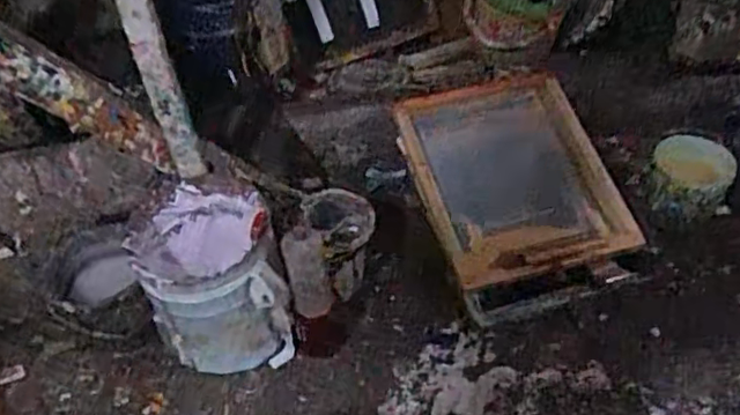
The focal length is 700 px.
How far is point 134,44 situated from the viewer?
1227mm

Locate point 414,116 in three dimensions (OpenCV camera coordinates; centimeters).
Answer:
(11.7, -23.9, 182.5)

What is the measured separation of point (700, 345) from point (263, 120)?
1173 millimetres

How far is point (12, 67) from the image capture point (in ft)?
4.080

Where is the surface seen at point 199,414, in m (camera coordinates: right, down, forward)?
(-0.365, 0.443, 1.486)

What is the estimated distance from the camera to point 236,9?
1.680 metres

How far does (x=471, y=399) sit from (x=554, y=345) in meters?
0.228

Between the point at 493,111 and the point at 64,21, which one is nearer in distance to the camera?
the point at 64,21

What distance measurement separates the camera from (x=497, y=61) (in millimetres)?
1871

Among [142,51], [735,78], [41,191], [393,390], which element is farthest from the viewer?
[735,78]

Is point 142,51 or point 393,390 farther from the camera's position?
point 393,390

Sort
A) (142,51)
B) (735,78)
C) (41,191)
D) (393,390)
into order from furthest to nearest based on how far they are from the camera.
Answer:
(735,78)
(41,191)
(393,390)
(142,51)

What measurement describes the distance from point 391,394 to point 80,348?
2.372 ft

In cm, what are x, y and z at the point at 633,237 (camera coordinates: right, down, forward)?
(63.3, 7.2, 168.1)

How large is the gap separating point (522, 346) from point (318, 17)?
3.542 ft

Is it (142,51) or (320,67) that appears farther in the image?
(320,67)

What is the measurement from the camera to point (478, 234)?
5.639 ft

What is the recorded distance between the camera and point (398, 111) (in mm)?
1834

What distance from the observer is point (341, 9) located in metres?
2.000

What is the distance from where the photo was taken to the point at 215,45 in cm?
173.9

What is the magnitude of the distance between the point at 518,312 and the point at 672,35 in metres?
0.923

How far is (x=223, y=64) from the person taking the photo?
1749 millimetres

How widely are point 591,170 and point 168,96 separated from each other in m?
1.036
